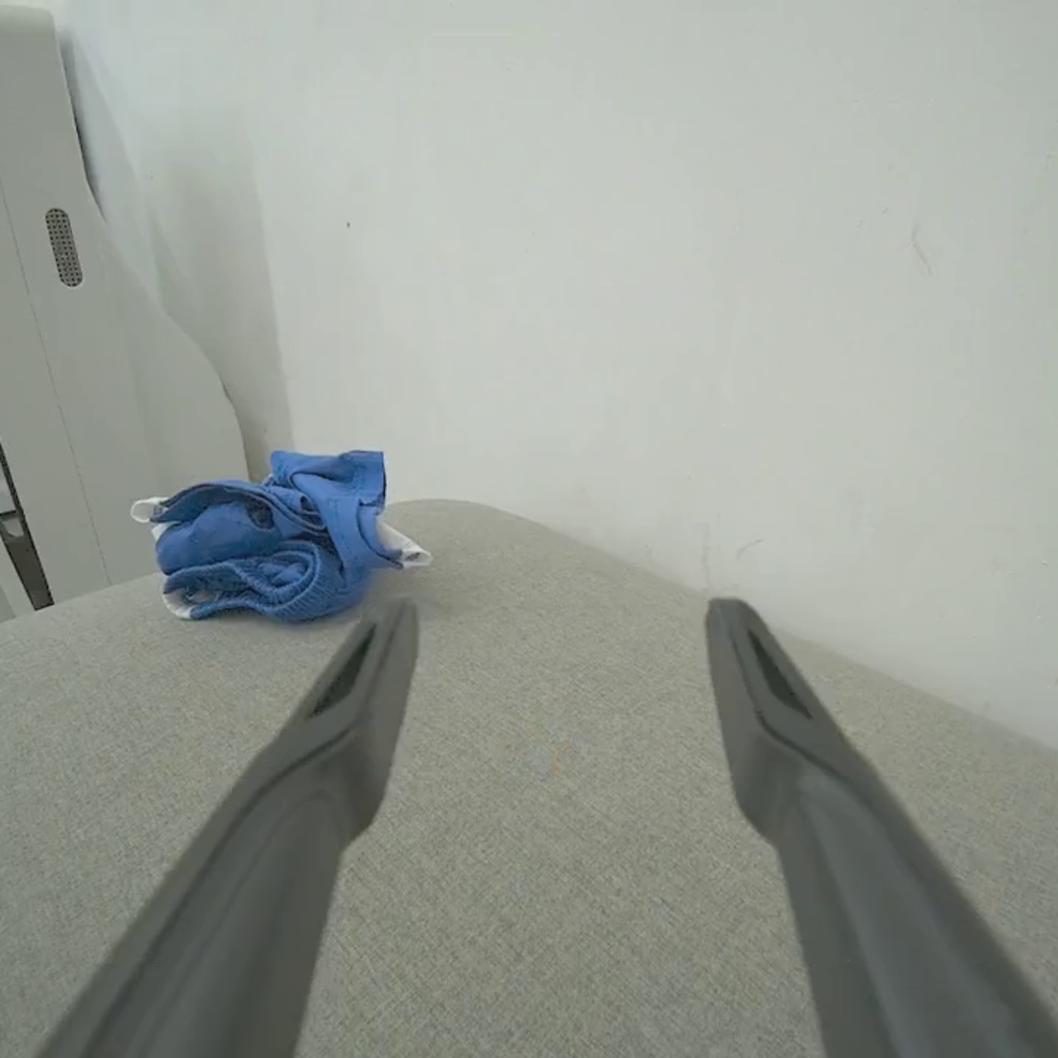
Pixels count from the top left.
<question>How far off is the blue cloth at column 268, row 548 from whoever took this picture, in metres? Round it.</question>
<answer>0.44m or so.</answer>
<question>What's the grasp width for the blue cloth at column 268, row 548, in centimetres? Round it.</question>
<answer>roughly 8cm</answer>
